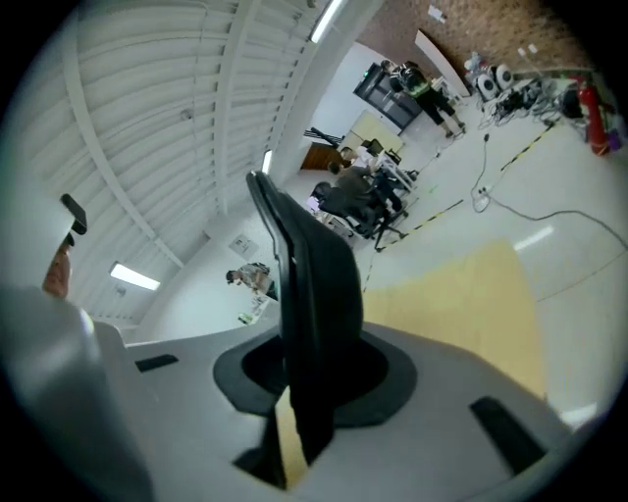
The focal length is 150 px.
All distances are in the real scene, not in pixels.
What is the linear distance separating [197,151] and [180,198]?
81.5cm

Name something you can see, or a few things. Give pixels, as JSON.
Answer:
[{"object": "calculator", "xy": [308, 284]}]

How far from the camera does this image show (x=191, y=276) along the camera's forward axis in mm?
2700

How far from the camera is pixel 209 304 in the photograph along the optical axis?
2646mm

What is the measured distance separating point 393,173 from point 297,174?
4.532 metres

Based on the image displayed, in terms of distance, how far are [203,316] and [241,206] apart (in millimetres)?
2889

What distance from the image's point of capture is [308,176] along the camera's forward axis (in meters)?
5.548

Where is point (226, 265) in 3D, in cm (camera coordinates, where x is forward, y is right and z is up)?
(308.8, -204.3, -41.5)

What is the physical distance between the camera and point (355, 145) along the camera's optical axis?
4.567 m

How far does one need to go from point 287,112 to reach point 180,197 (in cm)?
261.8

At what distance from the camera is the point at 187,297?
8.207 ft

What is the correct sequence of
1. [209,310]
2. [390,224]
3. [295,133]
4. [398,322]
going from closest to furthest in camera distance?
1. [398,322]
2. [390,224]
3. [209,310]
4. [295,133]

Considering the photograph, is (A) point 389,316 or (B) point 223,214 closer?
(A) point 389,316

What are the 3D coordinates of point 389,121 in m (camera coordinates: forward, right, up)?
(5.293, 3.455, 5.932)

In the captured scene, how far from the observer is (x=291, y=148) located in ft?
11.751

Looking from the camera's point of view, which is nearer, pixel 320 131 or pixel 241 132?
pixel 241 132

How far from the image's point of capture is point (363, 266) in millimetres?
2002

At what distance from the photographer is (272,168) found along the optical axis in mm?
4026
